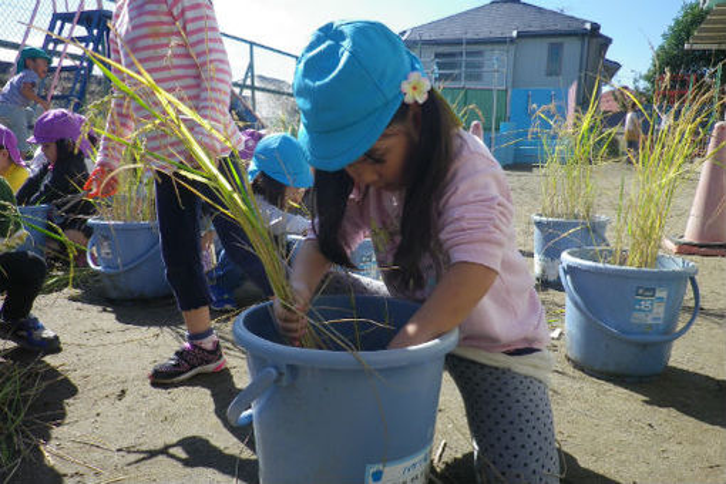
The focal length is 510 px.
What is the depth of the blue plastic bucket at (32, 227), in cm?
316.4
